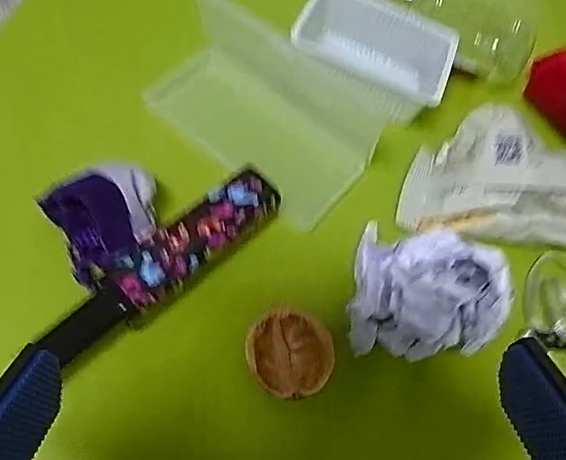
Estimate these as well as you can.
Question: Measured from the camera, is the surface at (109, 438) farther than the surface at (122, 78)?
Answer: no

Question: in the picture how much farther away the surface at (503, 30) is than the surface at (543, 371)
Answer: 17.4 centimetres

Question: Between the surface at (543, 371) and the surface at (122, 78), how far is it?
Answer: 24.3 centimetres

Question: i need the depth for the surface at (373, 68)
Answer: 28.9 centimetres

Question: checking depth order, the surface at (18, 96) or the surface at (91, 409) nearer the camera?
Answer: the surface at (91, 409)

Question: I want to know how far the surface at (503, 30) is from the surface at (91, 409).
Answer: 28.2 centimetres

